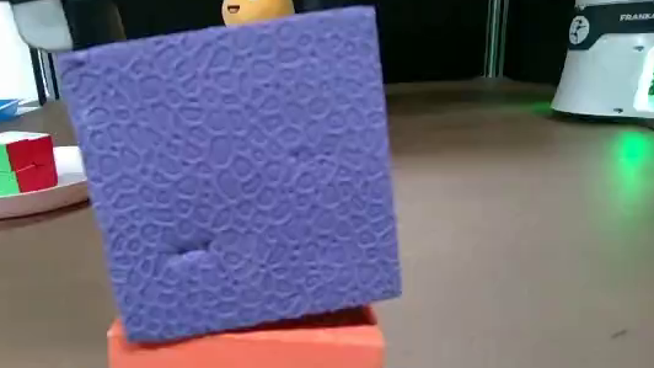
**In a mirror-image copy of the picture, is the purple foam block @ x=232, y=143 farther left than the small coloured cube @ x=11, y=163?**
yes

**Moving straight from the camera at a steady speed, which of the small coloured cube @ x=11, y=163 or the purple foam block @ x=232, y=143 would be reached later?**
the small coloured cube

**For an observer way out past the small coloured cube @ x=11, y=163 and the purple foam block @ x=232, y=143, facing the camera, which would be the foreground object, the small coloured cube @ x=11, y=163 or the purple foam block @ x=232, y=143?**
the small coloured cube

**Suppose the small coloured cube @ x=11, y=163 stays put and the purple foam block @ x=232, y=143 gets nudged toward it. Seen from the camera, does the purple foam block @ x=232, y=143 slide right or left?**
left

